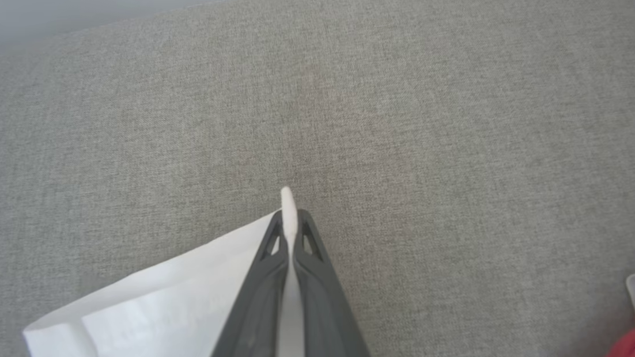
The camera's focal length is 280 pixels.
the camera and the spot at pixel (x=176, y=228) more than 4 inches apart?
Answer:
Yes
Okay, the spot at pixel (x=479, y=227) versus the spot at pixel (x=503, y=22): which one's closer to the camera?
Answer:
The spot at pixel (x=479, y=227)
the camera and the spot at pixel (x=579, y=179) more than 7.3 inches apart?
Answer:
No
Estimate the camera's range to the spot at pixel (x=142, y=209). Round it.
Answer:
5 inches
Tell me how far into the scene the spot at pixel (x=556, y=194) sits, measured from the camera. Round it.
Answer:
5 inches
